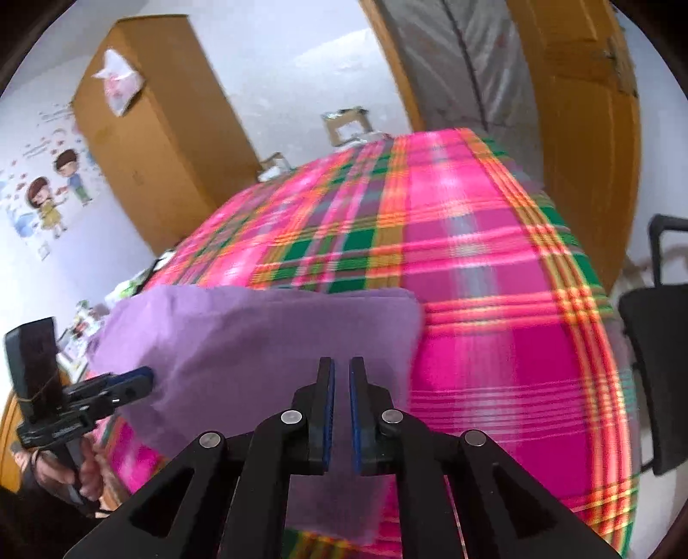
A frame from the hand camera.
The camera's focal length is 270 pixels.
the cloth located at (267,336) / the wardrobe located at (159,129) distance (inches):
52.2
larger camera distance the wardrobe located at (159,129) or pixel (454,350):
wardrobe located at (159,129)
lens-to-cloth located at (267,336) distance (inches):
7.1
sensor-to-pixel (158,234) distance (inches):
54.1
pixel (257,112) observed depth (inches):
49.3
